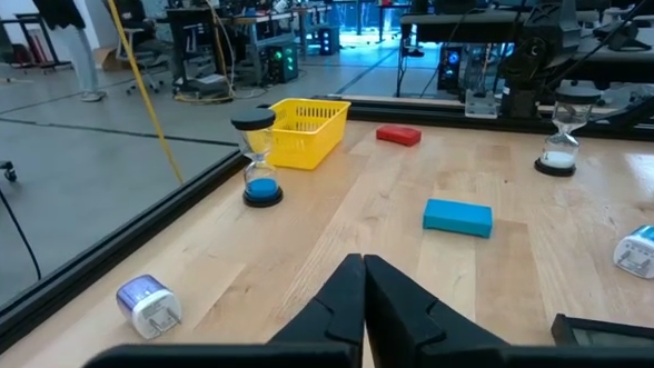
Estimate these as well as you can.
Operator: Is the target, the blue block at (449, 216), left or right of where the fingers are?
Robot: Right
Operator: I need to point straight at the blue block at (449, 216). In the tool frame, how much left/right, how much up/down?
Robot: 105 mm to the right and 72 mm down
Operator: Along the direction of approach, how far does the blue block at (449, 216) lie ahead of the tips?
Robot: 221 mm
